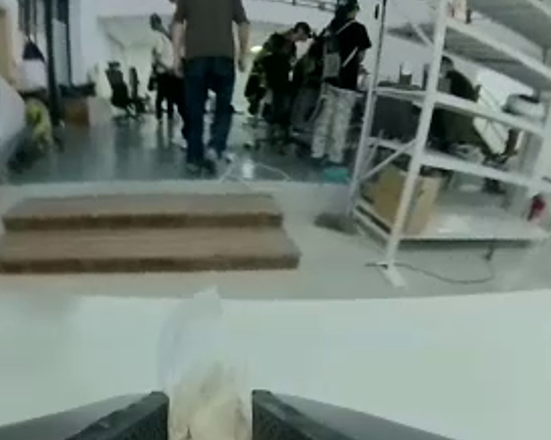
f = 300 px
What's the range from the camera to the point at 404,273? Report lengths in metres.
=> 1.798 m
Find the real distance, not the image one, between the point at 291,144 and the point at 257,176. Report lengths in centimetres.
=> 111.0 cm
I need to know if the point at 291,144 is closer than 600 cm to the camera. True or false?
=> true
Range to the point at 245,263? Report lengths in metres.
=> 1.614 m
